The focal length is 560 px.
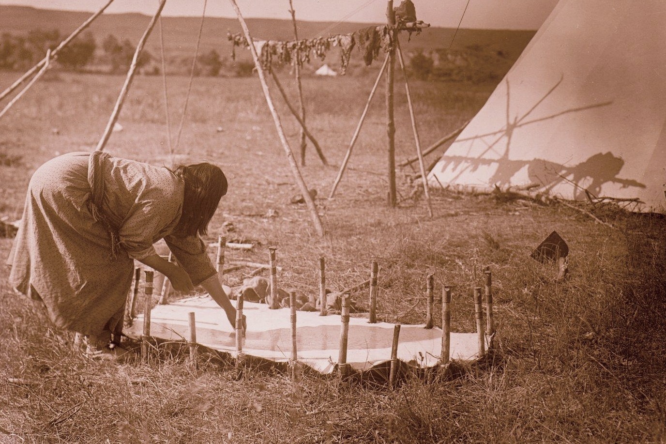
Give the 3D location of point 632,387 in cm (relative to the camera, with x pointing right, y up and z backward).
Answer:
(122, -67, -227)

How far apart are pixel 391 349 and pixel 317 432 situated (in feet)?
2.09

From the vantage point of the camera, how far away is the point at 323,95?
16.0 m

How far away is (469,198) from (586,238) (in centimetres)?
192

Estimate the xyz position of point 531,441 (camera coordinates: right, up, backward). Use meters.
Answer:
(0.72, -0.79, -2.02)

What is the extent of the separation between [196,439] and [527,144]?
4.64 meters

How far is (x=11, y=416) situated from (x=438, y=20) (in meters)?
4.13

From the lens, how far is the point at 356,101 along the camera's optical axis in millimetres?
15328

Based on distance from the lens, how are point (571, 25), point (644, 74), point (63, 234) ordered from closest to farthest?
point (63, 234) < point (644, 74) < point (571, 25)

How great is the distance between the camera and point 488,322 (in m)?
2.59

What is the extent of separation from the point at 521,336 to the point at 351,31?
361 cm

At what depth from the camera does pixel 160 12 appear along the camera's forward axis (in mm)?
5062

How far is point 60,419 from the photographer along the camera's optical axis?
228 centimetres

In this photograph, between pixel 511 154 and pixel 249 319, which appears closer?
pixel 249 319

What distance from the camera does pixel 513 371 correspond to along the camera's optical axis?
8.02 ft

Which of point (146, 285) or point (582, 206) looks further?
point (582, 206)

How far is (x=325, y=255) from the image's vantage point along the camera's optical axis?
420cm

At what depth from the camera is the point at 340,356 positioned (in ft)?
7.73

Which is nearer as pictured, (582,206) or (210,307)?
(210,307)

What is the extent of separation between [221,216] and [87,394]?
339 cm

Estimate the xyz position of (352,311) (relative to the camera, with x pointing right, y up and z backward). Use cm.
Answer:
(12, -54, -338)

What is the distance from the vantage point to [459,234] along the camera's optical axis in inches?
180

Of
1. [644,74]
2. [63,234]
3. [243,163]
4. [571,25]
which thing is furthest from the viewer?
[243,163]
